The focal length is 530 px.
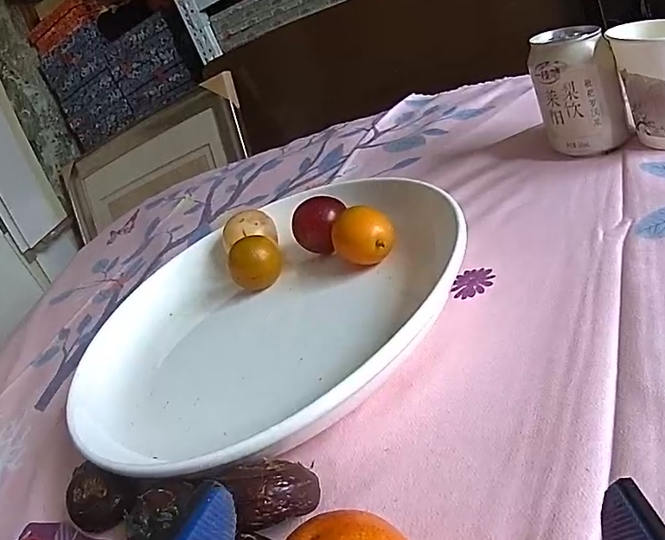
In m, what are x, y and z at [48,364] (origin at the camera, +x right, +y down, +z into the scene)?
(-0.275, 0.079, 0.454)

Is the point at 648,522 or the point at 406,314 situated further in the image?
the point at 406,314

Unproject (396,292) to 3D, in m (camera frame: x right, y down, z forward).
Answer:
(0.035, 0.012, 0.291)

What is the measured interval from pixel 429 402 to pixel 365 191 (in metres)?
0.191

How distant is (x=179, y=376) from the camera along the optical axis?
31.7 centimetres

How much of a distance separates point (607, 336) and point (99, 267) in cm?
59.1

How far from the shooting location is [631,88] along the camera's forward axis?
1.011ft

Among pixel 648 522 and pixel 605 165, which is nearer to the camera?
pixel 648 522

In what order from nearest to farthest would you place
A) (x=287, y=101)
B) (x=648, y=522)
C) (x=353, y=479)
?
(x=648, y=522), (x=353, y=479), (x=287, y=101)

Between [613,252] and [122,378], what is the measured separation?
0.306m

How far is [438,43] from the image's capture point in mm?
1084

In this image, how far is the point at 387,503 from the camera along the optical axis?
0.616 ft

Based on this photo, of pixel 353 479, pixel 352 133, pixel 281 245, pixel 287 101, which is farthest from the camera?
pixel 287 101

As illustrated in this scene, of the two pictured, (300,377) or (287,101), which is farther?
(287,101)

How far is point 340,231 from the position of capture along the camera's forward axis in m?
0.320

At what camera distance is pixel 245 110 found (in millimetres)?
1300

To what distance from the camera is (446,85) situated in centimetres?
112.3

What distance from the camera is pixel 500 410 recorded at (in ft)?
0.656

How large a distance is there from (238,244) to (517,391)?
21.2cm

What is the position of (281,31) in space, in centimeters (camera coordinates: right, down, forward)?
(-13.8, -57.3, 118.9)

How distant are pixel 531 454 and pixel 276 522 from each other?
9.8cm

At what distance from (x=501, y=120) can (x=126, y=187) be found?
48.47 inches

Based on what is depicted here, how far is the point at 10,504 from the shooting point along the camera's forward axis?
30.0 cm
